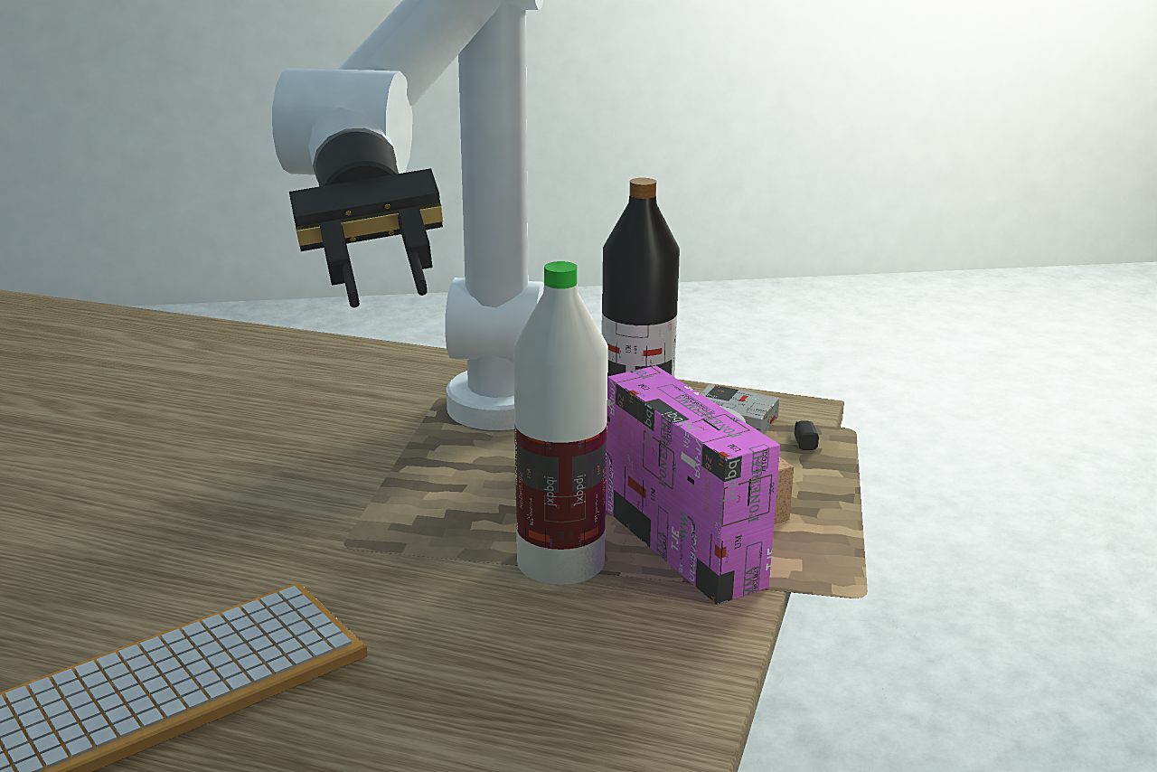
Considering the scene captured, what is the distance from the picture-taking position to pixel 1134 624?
2355 mm

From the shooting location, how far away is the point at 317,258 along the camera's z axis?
3.870m

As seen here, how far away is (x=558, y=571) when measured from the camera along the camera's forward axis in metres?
1.225

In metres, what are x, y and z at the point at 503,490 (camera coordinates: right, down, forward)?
(-0.084, 0.116, 1.403)

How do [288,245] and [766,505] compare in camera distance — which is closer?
[766,505]

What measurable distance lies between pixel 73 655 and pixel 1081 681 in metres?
1.727

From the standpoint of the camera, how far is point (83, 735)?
1002mm

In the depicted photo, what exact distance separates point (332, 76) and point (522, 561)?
49.9cm

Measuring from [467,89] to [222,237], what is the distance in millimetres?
2580

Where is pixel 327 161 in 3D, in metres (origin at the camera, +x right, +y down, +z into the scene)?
(-0.223, -0.200, 1.126)

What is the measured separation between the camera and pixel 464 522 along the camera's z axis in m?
1.340

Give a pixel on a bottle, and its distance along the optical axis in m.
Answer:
(560, 435), 1.164 m

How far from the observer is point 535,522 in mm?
1210

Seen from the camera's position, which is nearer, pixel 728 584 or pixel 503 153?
pixel 728 584

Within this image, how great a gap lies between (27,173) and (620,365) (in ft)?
9.158

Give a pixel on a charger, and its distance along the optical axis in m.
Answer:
[806, 435], 1.486 m

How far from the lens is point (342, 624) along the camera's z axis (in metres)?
1.146

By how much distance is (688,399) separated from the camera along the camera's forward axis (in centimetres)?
125.3
